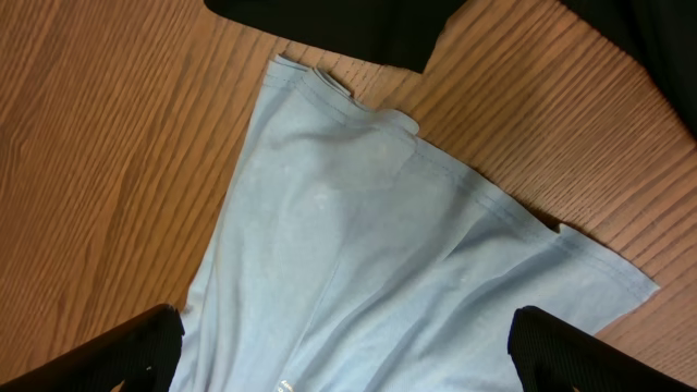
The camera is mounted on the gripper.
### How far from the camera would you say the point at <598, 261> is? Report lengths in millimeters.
About 241 millimeters from the camera.

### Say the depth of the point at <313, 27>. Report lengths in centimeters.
I'd estimate 21.9 centimeters.

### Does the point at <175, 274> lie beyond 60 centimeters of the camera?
no

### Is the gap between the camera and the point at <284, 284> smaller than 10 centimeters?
no

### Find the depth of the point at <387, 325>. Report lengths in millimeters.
283 millimeters or so.

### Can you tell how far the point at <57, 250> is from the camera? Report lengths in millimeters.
312 millimeters or so.

